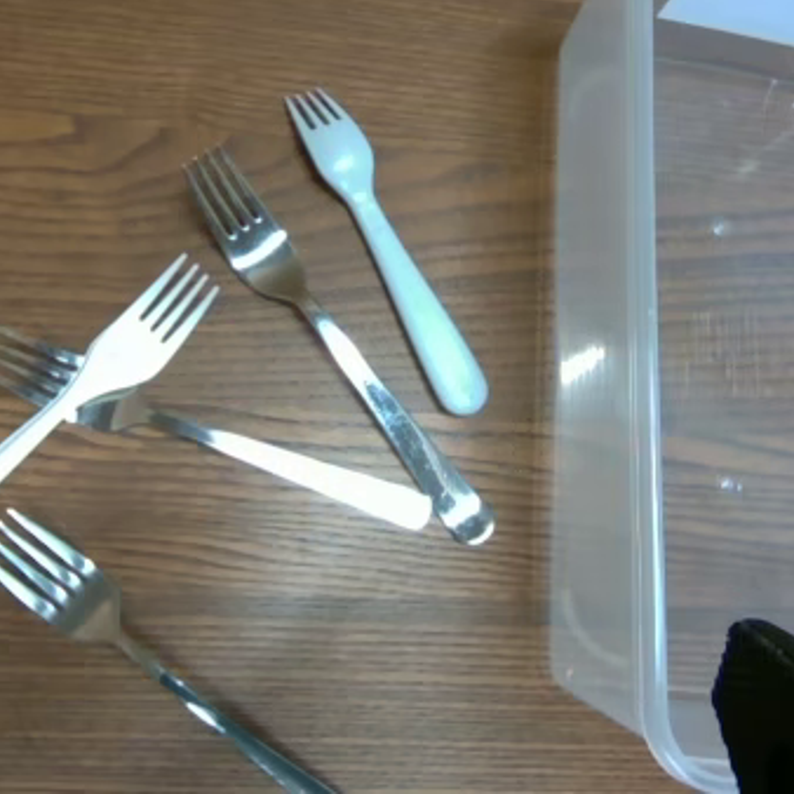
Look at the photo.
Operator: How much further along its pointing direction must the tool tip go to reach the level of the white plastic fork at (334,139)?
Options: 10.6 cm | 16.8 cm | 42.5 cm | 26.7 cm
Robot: 26.7 cm
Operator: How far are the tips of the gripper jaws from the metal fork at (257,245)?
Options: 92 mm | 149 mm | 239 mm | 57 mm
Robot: 239 mm
